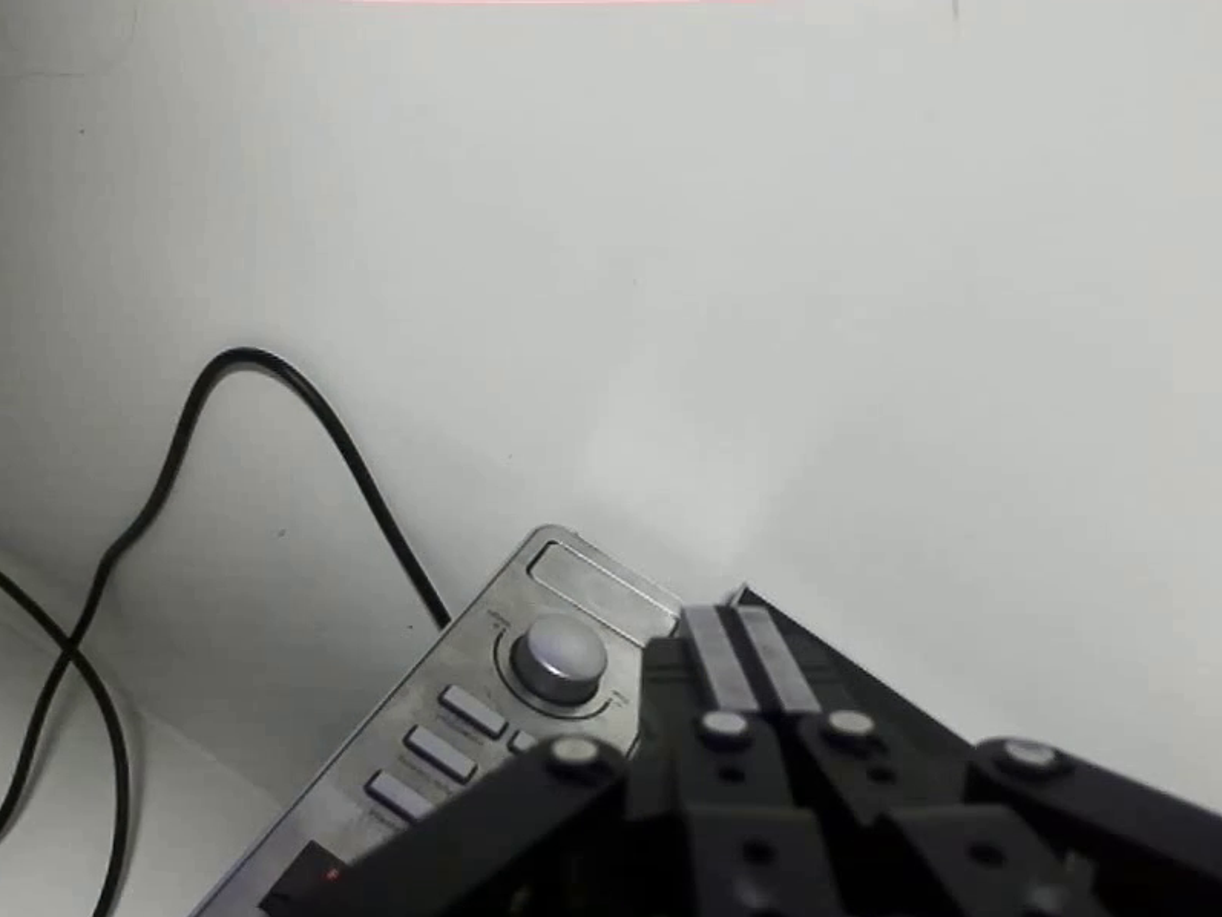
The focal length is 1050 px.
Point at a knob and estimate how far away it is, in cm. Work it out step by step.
Location: (558, 657)
Opposite edges: (523, 635), (597, 684)
Apparent span = √((597 - 523)² + (684 - 635)²) = 89 px
True span ≈ 3.1 cm
Distance = focal length × true span / apparent span = 1050 × 3.1 / 89 = 36.6 cm
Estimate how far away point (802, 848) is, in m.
0.096
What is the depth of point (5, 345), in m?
0.548
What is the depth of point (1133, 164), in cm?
30.0
